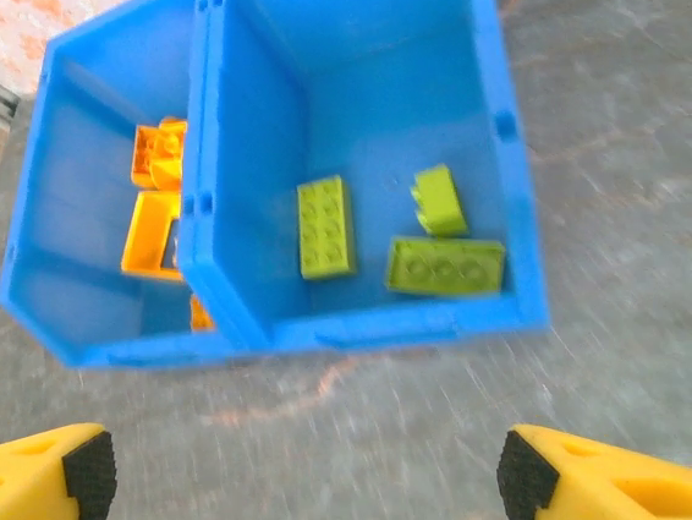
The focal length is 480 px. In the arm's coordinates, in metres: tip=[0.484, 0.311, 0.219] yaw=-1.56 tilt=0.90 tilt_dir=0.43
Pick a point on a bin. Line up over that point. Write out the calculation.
Bin: at (516, 185)
Where the gripper would land: (470, 439)
Offset right in the picture ≈ 0.044 m
Offset up in the picture ≈ 0.089 m
Picture right, in the arm's axes = (cos(yaw), sin(yaw)) = (cos(-1.56), sin(-1.56)) = (0.011, -1.000)
Picture up, in the arm's axes = (-sin(yaw), cos(yaw)) = (1.000, 0.011)
Move = offset right × picture right + offset up × picture up = 0.044 × (0.011, -1.000) + 0.089 × (1.000, 0.011) = (0.089, -0.043) m
Target = tip + move = (0.484, 0.311) + (0.089, -0.043) = (0.573, 0.268) m
Distance to move = √(0.089² + (-0.043)²) = 0.099 m
Lined up already (within 0.02 m)? 0.099 ≥ 0.02, so no
